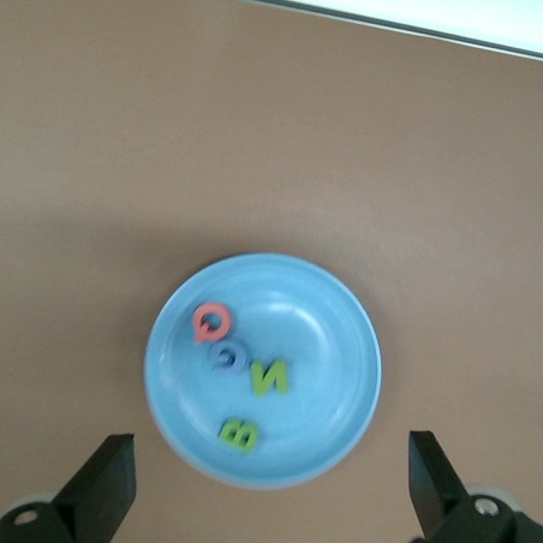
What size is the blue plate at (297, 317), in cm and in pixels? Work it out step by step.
Real size: about 19.7 cm
Edges: (145, 370), (380, 370)
Apparent size = 380 - 145 = 235 px
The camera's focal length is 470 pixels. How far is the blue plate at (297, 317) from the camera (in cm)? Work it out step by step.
Distance = focal length * real size / apparent size = 470 * 19.7 / 235 = 39.4 cm
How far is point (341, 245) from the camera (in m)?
0.411
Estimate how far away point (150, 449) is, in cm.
41.5
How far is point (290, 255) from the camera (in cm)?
41.1
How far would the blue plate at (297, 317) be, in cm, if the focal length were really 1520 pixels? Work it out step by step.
Distance = focal length * real size / apparent size = 1520 * 19.7 / 235 = 127.4 cm
